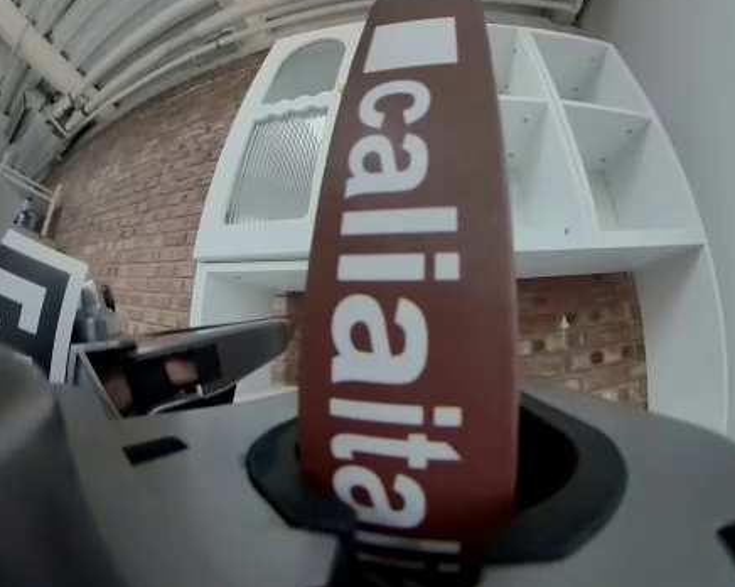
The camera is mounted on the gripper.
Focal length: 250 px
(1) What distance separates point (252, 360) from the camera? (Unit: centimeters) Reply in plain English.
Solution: From the viewpoint of this photo, point (252, 360) is 17.7 centimeters away.
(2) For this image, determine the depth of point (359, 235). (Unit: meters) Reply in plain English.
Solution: Measured from the camera, point (359, 235) is 0.067 meters away.
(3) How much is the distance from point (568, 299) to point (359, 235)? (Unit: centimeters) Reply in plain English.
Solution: From point (568, 299) to point (359, 235) it is 71.5 centimeters.
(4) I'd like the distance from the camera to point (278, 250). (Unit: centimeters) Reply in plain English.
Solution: Looking through the camera, point (278, 250) is about 39.9 centimeters away.
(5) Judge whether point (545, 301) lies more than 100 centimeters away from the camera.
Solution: No
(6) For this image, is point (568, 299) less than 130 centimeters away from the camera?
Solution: Yes
